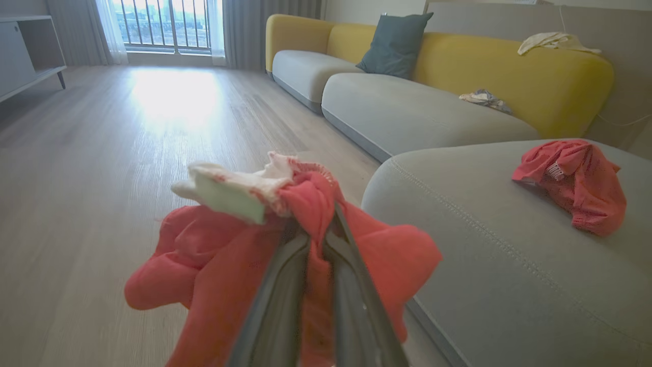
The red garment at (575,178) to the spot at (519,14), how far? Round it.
approximately 149 cm
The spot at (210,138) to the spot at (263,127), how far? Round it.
approximately 34 cm
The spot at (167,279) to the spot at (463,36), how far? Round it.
approximately 183 cm
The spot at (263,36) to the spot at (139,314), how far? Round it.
approximately 347 cm
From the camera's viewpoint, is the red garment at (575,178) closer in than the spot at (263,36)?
yes
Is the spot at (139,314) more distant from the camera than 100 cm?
no
